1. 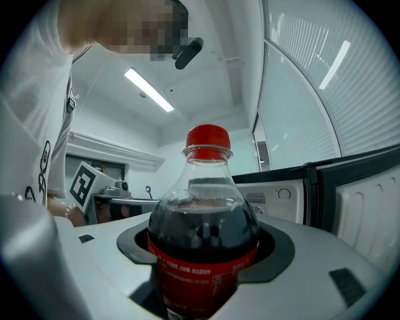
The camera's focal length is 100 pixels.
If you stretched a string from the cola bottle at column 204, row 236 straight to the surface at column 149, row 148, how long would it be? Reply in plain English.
Estimated: 3.22 meters.

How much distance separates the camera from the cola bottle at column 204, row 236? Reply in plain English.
0.05 meters, roughly.

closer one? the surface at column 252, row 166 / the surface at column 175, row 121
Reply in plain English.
It looks like the surface at column 252, row 166 is nearer.

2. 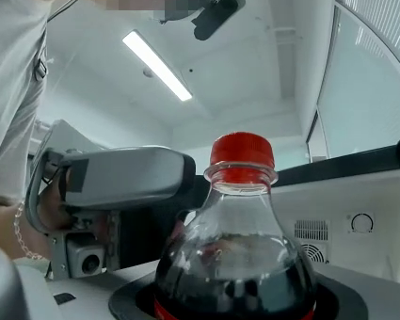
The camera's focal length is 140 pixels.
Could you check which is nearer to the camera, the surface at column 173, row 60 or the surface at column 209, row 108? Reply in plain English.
I'd say the surface at column 173, row 60.

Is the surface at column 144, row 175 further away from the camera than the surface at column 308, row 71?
no

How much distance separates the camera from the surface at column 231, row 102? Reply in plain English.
2.80 meters from the camera.

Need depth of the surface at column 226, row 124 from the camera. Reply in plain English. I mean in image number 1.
Roughly 2.50 meters from the viewpoint.

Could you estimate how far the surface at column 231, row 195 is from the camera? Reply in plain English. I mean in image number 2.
Close to 0.07 meters.

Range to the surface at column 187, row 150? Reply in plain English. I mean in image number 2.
About 3.08 meters from the camera.

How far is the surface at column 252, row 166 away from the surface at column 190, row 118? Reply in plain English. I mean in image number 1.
About 2.32 meters apart.

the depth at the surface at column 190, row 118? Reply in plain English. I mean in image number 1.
That's 2.97 meters.

